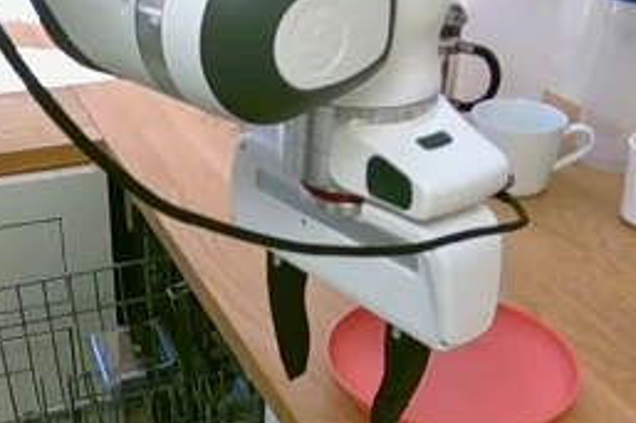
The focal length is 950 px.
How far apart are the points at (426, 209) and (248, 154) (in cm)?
16.5
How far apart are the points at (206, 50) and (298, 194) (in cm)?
18.7
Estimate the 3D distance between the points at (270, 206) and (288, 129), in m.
0.087
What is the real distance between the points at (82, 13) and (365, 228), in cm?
19.4
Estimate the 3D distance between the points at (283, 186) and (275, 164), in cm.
1.5
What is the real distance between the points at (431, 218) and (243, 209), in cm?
17.9
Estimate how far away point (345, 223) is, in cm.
55.6
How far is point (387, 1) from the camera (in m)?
0.432
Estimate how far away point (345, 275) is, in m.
0.567
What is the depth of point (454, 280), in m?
0.492
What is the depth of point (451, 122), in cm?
51.4
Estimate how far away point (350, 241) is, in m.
0.553
